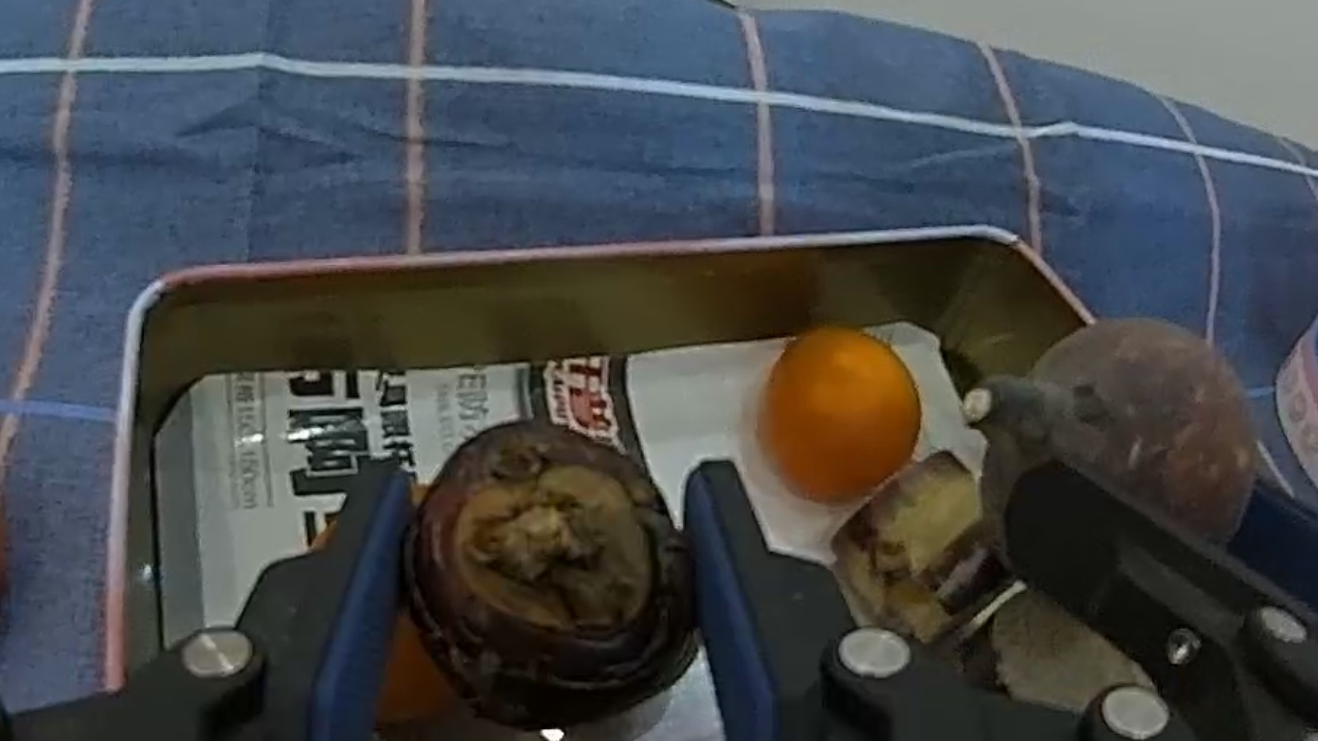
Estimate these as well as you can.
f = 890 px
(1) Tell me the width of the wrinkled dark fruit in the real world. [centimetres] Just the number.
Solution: 3.5
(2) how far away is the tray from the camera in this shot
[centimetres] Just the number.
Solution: 17.7
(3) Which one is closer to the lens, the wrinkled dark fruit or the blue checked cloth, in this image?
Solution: wrinkled dark fruit
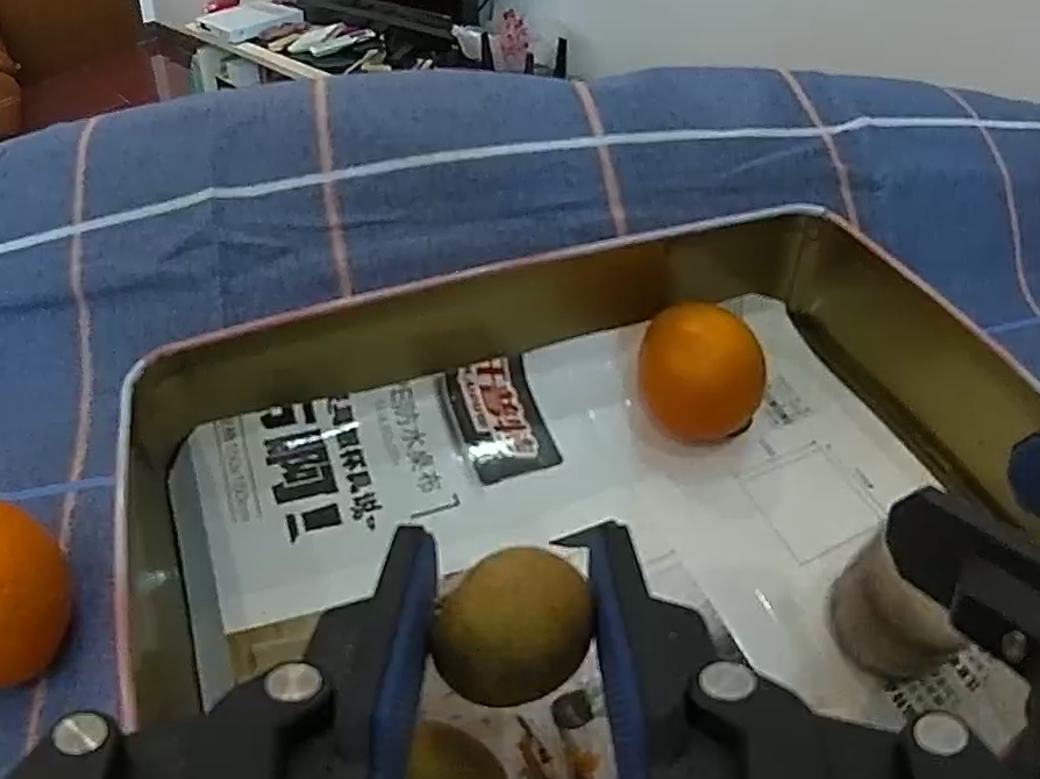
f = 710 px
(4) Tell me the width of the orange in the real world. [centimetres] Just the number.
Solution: 3.5
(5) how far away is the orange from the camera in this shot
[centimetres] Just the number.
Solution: 17.5
